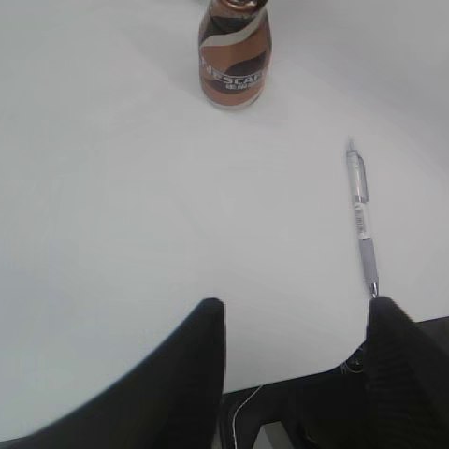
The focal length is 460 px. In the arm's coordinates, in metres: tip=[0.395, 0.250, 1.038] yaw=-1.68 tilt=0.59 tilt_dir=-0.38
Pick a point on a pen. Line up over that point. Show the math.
Pen: at (359, 194)
Spot straight below the gripper: (233, 311)
Offset right in the picture: about 0.110 m
Offset up in the picture: about 0.106 m
Picture right, in the arm's axes = (cos(yaw), sin(yaw)) = (cos(-1.68), sin(-1.68)) = (-0.109, -0.994)
Picture up, in the arm's axes = (-sin(yaw), cos(yaw)) = (0.994, -0.109)
Move = offset right * picture right + offset up * picture up = 0.110 * (-0.109, -0.994) + 0.106 * (0.994, -0.109) = (0.093, -0.121) m
Target = tip + move = (0.395, 0.250) + (0.093, -0.121) = (0.488, 0.129) m
Length of the move = sqrt(0.093^2 + (-0.121)^2) = 0.153 m
Lined up already (within 0.02 m)? 0.153 >= 0.02, so no
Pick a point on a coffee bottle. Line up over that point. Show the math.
Coffee bottle: at (235, 36)
Spot straight below the gripper: (233, 311)
Offset right in the picture: about -0.013 m
Offset up in the picture: about 0.188 m
Picture right, in the arm's axes = (cos(yaw), sin(yaw)) = (cos(-1.68), sin(-1.68)) = (-0.109, -0.994)
Picture up, in the arm's axes = (-sin(yaw), cos(yaw)) = (0.994, -0.109)
Move = offset right * picture right + offset up * picture up = -0.013 * (-0.109, -0.994) + 0.188 * (0.994, -0.109) = (0.188, -0.008) m
Target = tip + move = (0.395, 0.250) + (0.188, -0.008) = (0.583, 0.242) m
Length of the move = sqrt(0.188^2 + (-0.008)^2) = 0.188 m
Lined up already (within 0.02 m)? 0.188 >= 0.02, so no
